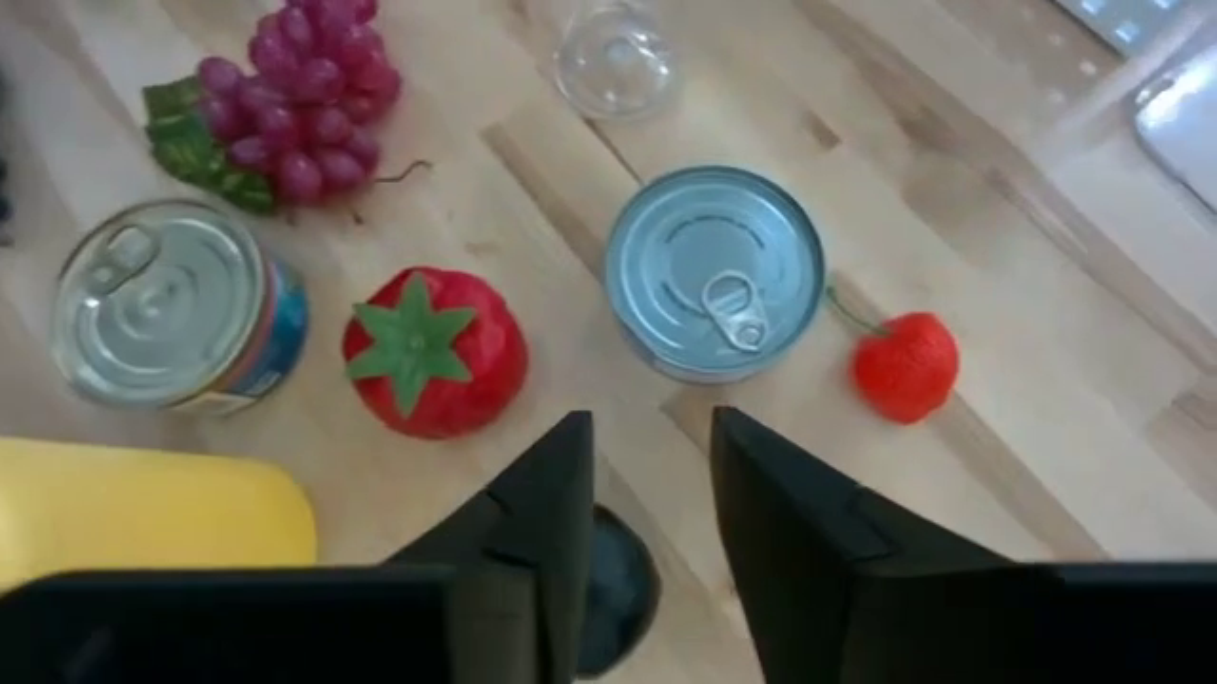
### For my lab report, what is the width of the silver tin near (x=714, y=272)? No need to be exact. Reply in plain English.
About 3 in across.

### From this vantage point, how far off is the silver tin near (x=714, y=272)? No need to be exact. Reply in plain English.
It's 9 in away.

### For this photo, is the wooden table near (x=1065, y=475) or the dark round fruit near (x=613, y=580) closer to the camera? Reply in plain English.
The dark round fruit is closer to the camera.

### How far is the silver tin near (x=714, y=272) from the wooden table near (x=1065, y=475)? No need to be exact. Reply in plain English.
My estimate is 6 in.

